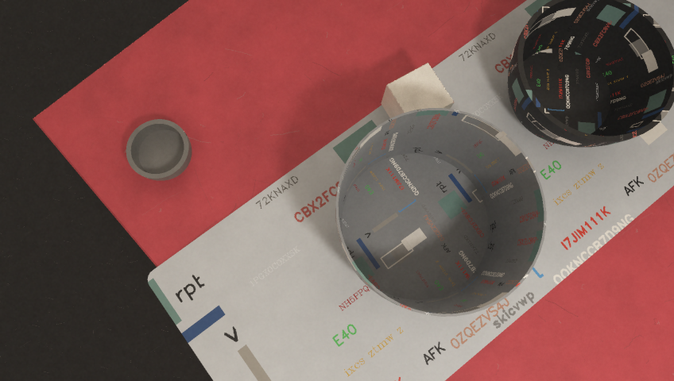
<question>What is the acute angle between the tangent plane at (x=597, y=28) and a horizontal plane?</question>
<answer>74 deg</answer>
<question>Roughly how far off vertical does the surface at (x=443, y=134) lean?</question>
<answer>3 deg</answer>
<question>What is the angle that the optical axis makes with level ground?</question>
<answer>78 deg</answer>
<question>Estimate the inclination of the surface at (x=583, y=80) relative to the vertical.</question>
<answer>90 deg</answer>
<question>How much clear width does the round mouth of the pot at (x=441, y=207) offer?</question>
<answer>0.152 metres</answer>
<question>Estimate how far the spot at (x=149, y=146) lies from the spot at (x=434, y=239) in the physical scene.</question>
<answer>0.291 metres</answer>
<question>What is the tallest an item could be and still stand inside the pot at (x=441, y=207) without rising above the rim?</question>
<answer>0.099 metres</answer>
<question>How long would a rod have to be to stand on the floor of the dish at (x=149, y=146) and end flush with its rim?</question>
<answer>0.014 metres</answer>
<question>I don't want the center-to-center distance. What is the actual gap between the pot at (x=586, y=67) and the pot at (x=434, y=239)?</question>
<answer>0.056 metres</answer>
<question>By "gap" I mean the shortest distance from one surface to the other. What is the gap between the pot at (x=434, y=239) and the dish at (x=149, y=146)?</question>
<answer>0.152 metres</answer>
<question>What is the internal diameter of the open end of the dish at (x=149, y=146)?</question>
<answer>0.050 metres</answer>
